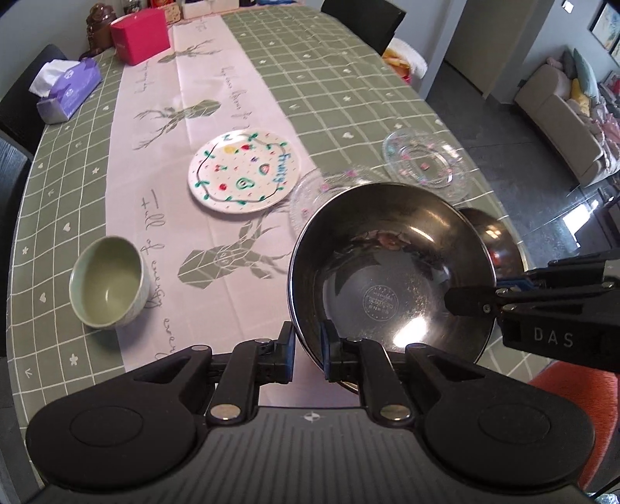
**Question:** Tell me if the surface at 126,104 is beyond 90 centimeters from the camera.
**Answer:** no

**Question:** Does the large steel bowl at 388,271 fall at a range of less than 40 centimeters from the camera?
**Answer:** yes

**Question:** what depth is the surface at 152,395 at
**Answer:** 5.9 centimeters

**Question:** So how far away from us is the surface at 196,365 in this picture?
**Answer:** 8.1 centimeters

